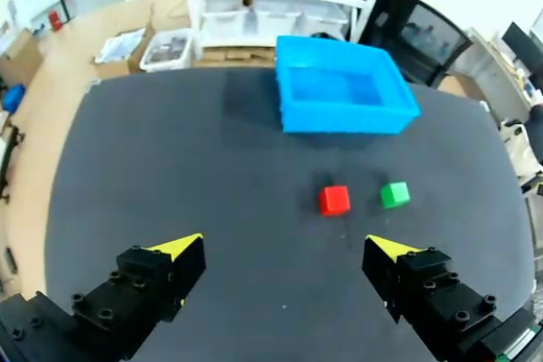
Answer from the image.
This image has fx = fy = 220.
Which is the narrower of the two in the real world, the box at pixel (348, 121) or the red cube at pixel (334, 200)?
The red cube

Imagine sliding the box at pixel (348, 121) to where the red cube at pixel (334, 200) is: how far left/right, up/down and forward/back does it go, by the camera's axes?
Left by 3.4cm, down by 10.8cm and back by 5.5cm

